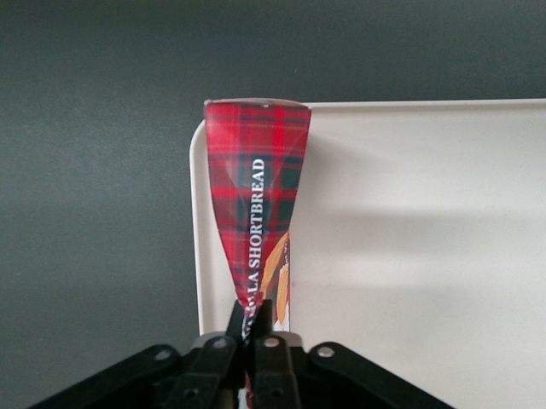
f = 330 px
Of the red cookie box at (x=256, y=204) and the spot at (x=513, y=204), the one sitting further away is the spot at (x=513, y=204).
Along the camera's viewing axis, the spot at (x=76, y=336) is 24.4 centimetres out.
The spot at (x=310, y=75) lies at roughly 23.3 centimetres from the camera.
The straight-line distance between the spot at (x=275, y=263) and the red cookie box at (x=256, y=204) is 2.6 centimetres.
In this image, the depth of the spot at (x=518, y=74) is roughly 23.8 centimetres.
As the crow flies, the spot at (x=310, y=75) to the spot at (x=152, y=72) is 11.0 centimetres.
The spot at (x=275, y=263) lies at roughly 13.0 centimetres from the camera.
